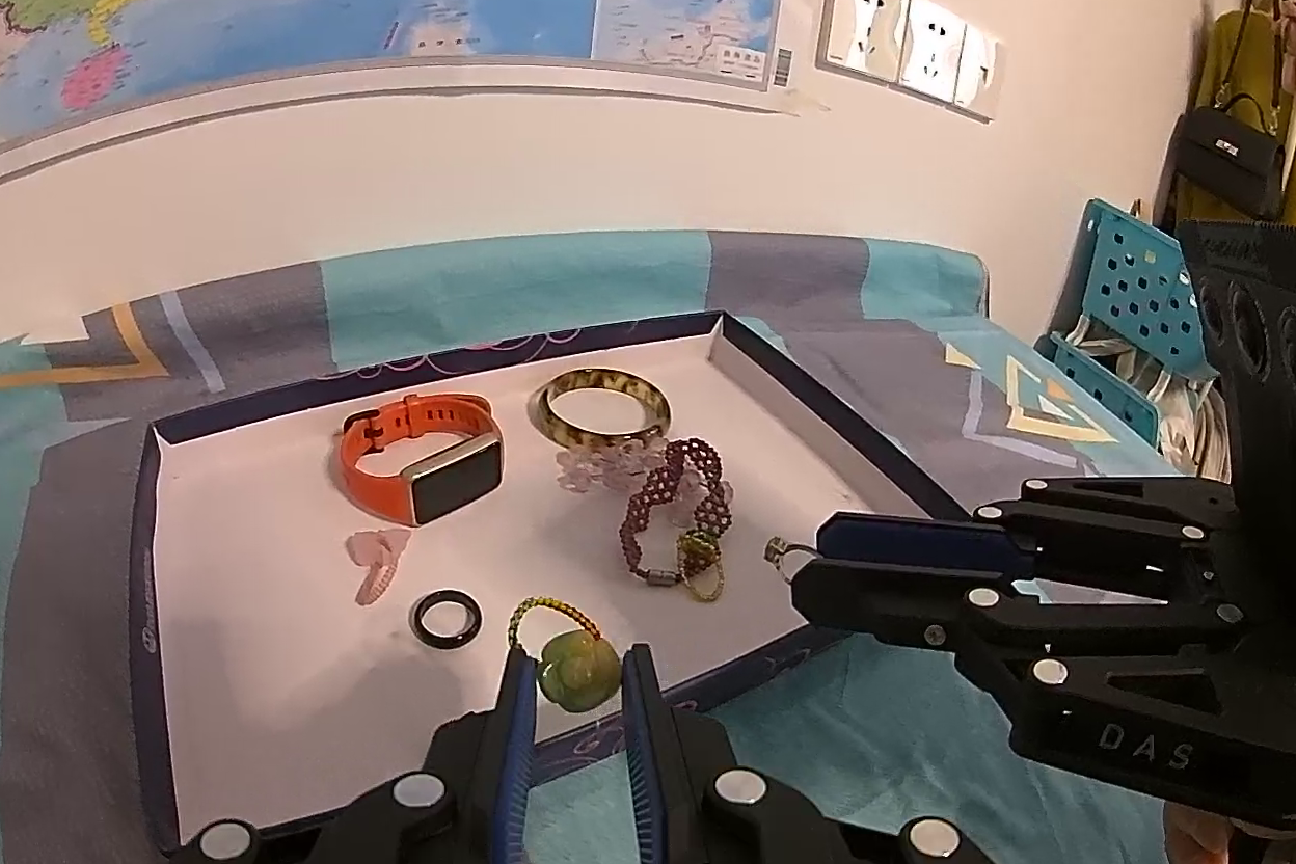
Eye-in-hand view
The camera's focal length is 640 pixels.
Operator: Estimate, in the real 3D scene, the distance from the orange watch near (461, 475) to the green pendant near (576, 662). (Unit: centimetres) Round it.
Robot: 13 centimetres
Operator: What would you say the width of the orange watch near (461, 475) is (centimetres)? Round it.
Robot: 6 centimetres
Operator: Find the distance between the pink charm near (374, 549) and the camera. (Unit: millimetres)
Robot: 217 millimetres
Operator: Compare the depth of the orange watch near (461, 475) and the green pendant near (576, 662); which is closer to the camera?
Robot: the green pendant
